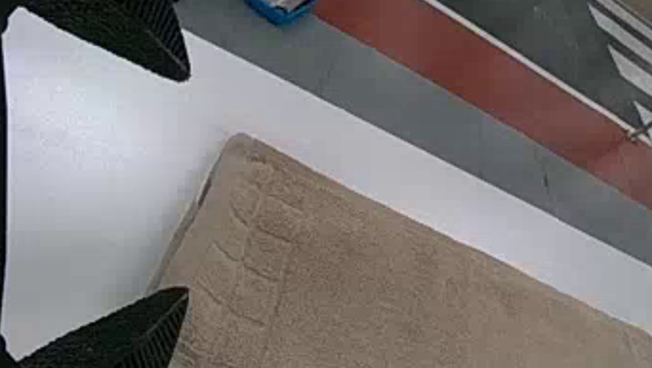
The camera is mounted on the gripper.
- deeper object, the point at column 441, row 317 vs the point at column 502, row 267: the point at column 502, row 267
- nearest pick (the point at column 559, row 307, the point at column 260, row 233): the point at column 260, row 233
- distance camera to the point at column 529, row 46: 2947 mm
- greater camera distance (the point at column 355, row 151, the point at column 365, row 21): the point at column 365, row 21
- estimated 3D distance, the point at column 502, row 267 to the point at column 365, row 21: 1984 mm
